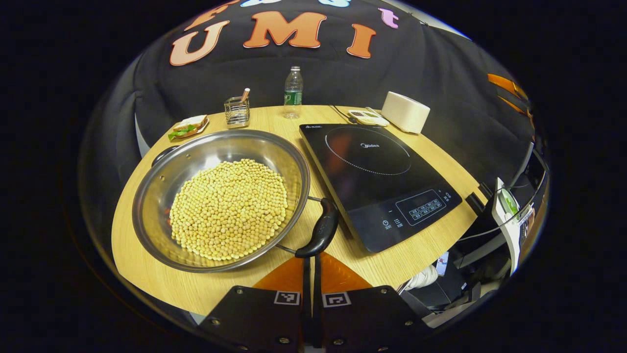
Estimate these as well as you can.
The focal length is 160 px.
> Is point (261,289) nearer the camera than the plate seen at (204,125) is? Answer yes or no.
Yes.
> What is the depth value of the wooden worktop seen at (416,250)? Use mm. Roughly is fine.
About 190 mm.
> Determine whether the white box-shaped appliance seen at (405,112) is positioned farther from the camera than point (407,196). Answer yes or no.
Yes.
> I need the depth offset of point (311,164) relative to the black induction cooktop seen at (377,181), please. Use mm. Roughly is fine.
About 93 mm.
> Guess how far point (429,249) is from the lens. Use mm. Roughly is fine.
About 190 mm.
